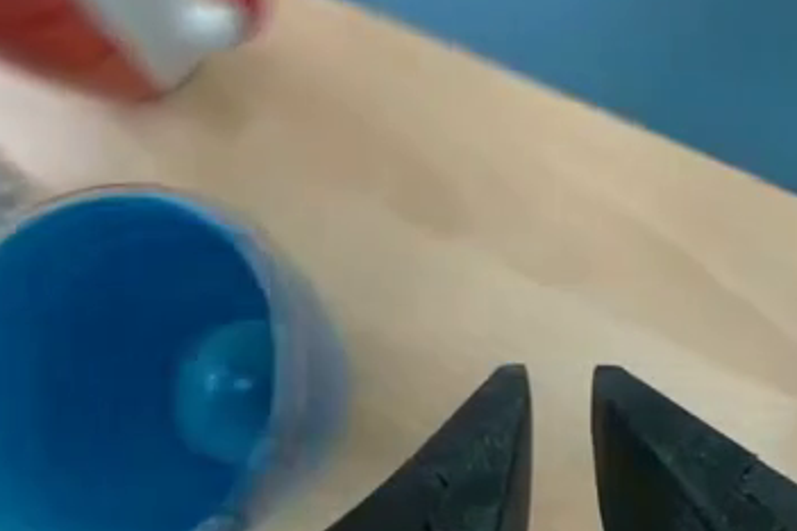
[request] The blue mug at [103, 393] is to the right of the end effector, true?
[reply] no
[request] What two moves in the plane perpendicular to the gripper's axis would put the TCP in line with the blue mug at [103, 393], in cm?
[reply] left 12.6; down 5.3
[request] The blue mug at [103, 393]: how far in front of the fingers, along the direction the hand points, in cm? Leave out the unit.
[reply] 9.4
